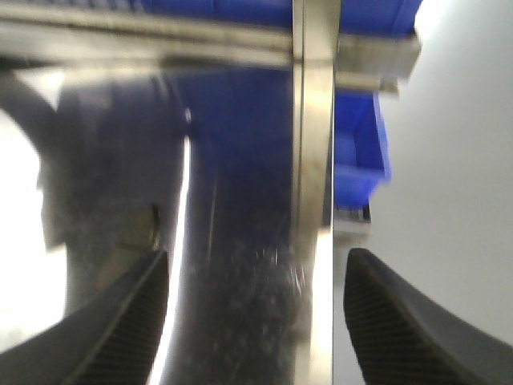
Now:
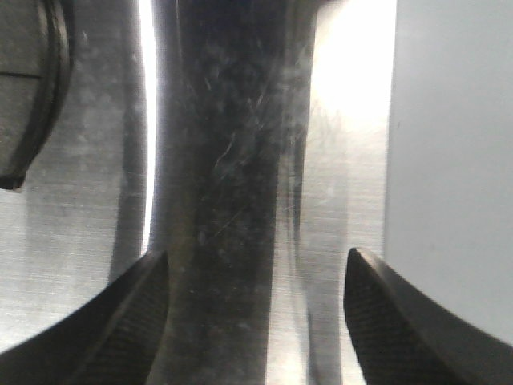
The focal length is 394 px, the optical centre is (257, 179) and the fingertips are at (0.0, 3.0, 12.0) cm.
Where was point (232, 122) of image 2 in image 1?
[243, 279]
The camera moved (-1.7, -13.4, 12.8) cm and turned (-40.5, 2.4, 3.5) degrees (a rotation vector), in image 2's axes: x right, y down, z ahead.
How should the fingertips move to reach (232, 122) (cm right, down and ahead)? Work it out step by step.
In image 1: (243, 279)
Lens distortion: small
Corrected for the turn = (243, 279) rotated by (40.5, -2.4, -3.5) degrees = (221, -14)
Shift in y = -14 - 122 = -136 px
Pixels from centre = -14 - 179 = -193 px
Depth = (focal length * move down - pixels from centre * move ahead) / shift = (394 * (-13.4) - (-193) * 12.8) / (-136) = (-5279.6 - (-2470.4)) / (-136) = -2809.2 / (-136) = 20.7 cm
Right of the camera = (x - centre x) * depth / focal length = (232 - 257) * 20.7 / 394 = -1.3 cm
Down from the camera = (y - centre y) * depth / focal length = (122 - 179) * 20.7 / 394 = -3.0 cm
Offset = (right, down, depth) - fingertips = (-1.3, -3.0, 20.7) - (0.0, 3.0, 12.0) = (-1.3, -6.0, 8.7) cm
If I closed now, would that point be between the fingertips? no
